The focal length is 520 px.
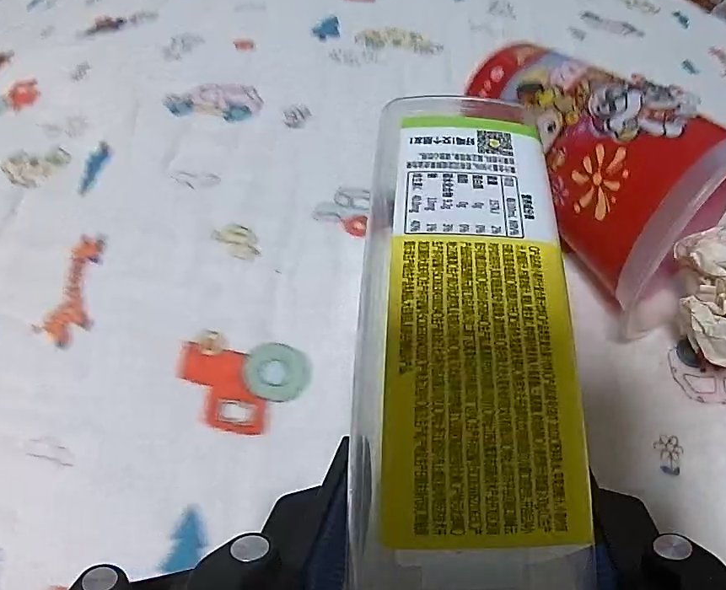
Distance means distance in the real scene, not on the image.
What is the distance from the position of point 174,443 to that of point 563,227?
0.150m

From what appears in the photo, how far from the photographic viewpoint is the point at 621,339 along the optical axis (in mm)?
180

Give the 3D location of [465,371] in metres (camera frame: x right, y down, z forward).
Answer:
(0.018, 0.014, 0.091)

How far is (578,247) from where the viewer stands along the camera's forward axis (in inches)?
6.59

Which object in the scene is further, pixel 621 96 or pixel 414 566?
pixel 621 96

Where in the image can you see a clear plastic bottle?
[470,355]

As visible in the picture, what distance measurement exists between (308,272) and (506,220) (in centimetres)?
9.8

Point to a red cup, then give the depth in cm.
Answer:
[626, 178], 14.2 cm

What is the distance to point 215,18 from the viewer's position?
11.77 inches

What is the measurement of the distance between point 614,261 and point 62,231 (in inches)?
8.82

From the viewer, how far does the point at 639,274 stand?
0.142m

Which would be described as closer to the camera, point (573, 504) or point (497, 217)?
point (573, 504)

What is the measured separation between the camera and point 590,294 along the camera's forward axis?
191 mm

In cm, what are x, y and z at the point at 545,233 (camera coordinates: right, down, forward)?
(3.9, -1.4, 10.7)

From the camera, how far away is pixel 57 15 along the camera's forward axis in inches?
12.72

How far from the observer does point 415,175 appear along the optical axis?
0.119m

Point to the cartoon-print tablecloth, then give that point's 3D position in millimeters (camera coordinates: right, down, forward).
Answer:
[121, 254], at (-101, -17, 198)

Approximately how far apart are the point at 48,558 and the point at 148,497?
47mm

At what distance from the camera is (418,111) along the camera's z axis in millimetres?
134

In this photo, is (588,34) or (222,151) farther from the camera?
(588,34)
